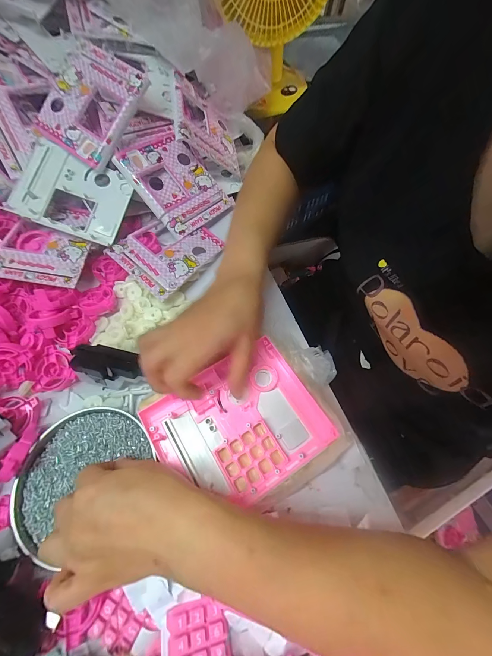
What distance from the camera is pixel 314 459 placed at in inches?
10.48

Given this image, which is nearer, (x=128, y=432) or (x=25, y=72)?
(x=128, y=432)

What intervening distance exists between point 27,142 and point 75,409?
15.03 inches

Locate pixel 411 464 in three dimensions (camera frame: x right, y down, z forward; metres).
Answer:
(0.229, 0.189, 0.373)

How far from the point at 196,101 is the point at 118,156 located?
0.181 metres

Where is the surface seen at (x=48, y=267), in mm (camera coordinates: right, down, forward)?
(-262, -80, 358)

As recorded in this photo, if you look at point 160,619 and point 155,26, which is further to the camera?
point 155,26

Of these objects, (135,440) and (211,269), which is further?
(211,269)

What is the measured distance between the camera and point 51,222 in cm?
37.2

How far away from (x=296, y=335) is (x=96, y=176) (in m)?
0.369

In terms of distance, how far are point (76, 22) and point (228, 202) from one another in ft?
1.033

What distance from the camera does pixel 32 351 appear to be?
0.321 meters

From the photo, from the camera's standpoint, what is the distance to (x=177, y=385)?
23.6 cm

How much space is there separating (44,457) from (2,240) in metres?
0.307

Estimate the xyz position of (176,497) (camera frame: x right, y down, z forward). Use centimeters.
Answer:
(-5.1, 12.3, 19.7)

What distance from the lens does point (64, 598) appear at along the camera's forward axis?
0.622 feet

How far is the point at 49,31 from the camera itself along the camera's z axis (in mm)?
405

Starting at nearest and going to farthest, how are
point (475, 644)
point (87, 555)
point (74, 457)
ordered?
point (475, 644), point (87, 555), point (74, 457)

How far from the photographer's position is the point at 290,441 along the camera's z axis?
11.13 inches

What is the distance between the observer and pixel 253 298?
0.250m

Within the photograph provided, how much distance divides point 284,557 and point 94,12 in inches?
28.38

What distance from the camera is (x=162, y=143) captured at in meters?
0.417

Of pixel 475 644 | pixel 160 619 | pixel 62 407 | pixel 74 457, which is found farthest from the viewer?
pixel 62 407
